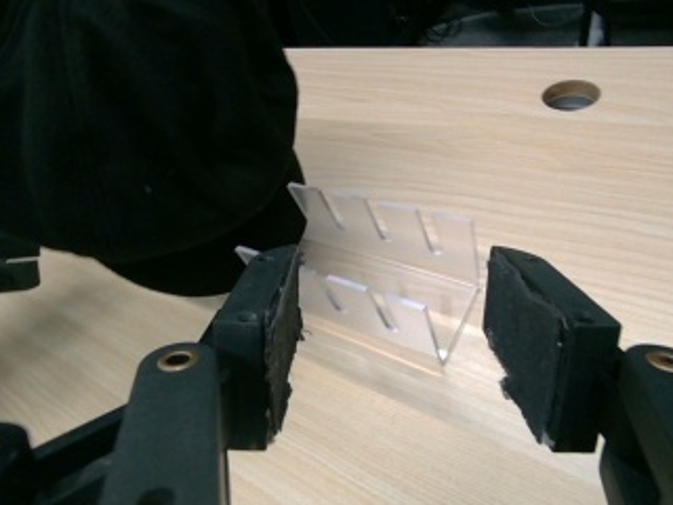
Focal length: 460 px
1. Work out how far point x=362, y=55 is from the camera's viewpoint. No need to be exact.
That's 58 centimeters.
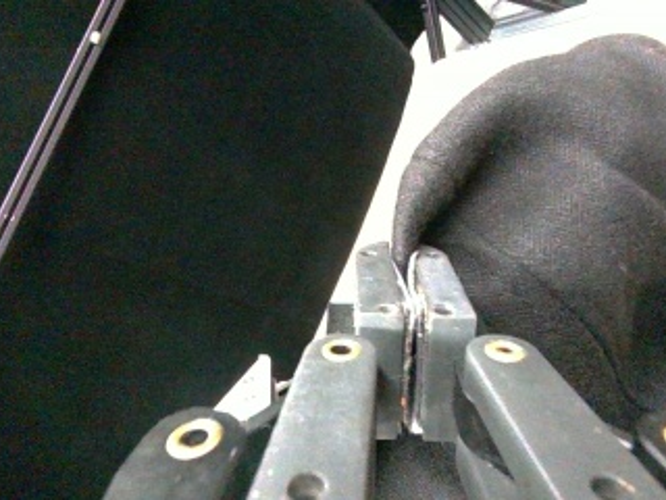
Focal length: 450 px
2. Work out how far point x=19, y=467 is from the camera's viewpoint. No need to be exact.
That's 115 centimeters.
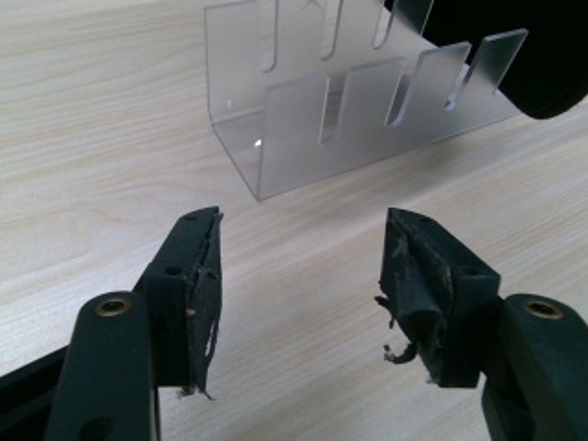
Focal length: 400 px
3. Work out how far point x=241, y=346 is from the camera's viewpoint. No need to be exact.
That's 16 centimeters.
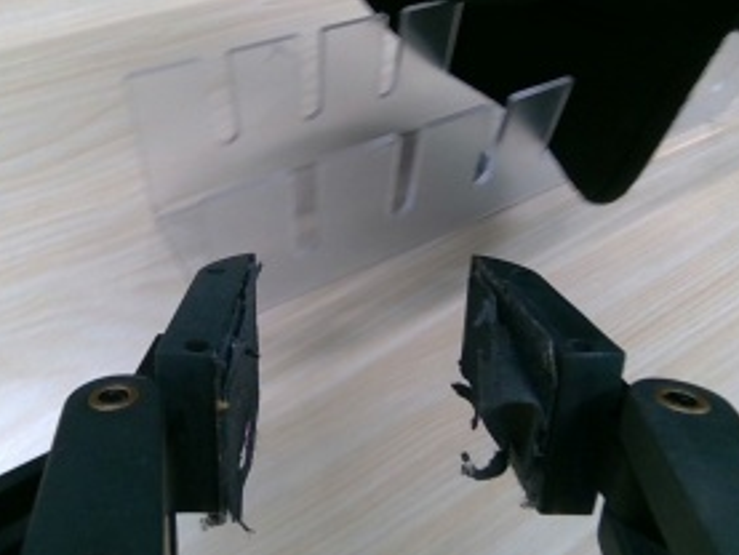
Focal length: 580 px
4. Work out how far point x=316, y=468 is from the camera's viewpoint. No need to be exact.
That's 19 centimeters.
